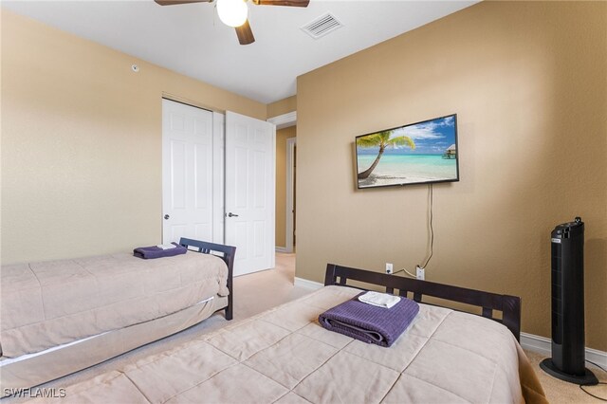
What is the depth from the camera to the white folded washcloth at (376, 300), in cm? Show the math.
Edges: (360, 295), (397, 303)
Actual size across the view ≈ 18.8 cm
Size in pixels = sqrt((397 - 360)^2 + (303 - 295)^2) = 38 px
Focal length ≈ 280 px
Depth = focal length * actual size / size in pixels = 280 * 18.8 / 38 = 138.5 cm
